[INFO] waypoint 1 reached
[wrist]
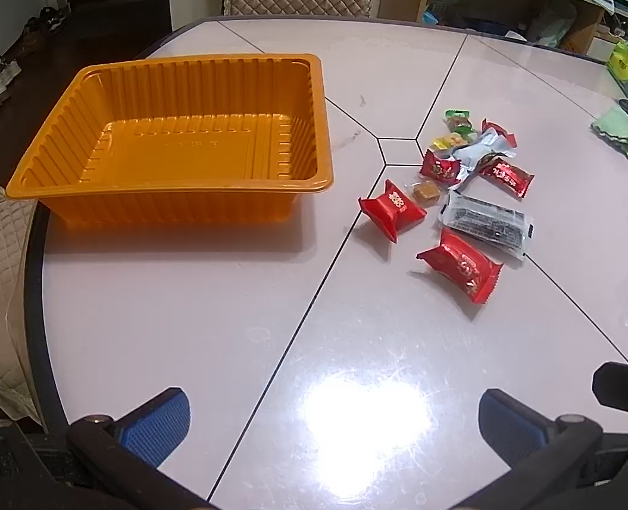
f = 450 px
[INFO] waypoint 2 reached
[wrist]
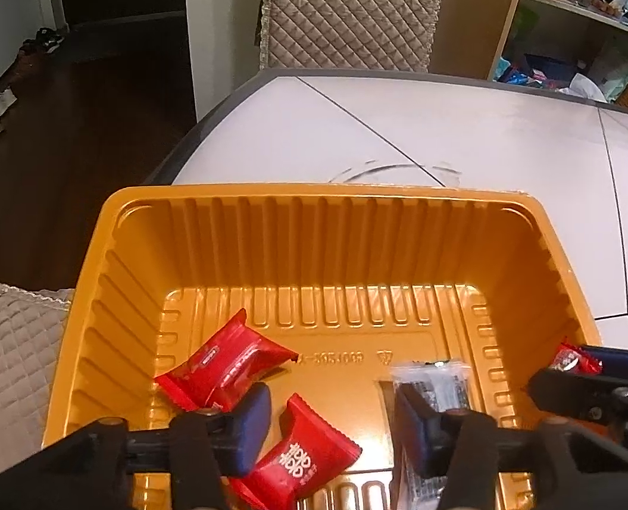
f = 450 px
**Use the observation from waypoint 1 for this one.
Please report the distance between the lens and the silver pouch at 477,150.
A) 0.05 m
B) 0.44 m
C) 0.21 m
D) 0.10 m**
B

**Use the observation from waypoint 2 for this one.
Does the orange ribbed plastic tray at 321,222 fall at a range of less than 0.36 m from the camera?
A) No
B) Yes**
B

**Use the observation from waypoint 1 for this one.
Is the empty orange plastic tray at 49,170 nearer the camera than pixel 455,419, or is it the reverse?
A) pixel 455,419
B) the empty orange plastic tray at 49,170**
A

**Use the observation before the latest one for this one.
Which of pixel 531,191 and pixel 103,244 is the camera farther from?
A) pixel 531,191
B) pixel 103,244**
A

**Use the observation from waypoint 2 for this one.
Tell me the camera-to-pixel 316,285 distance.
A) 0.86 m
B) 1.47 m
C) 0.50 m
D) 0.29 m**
D

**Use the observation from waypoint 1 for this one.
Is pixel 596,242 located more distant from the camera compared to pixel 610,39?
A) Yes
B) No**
B

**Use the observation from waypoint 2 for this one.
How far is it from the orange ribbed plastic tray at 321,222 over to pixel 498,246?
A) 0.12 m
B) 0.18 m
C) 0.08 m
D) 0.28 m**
A

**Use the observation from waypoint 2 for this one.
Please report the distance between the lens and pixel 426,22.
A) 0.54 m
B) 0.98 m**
B

